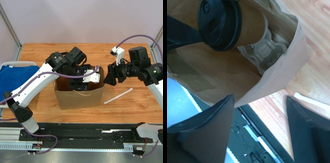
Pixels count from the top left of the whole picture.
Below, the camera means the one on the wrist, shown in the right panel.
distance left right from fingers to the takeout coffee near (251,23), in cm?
Left by 1.3 cm.

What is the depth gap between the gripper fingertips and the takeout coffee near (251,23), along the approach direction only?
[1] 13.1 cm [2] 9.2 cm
1

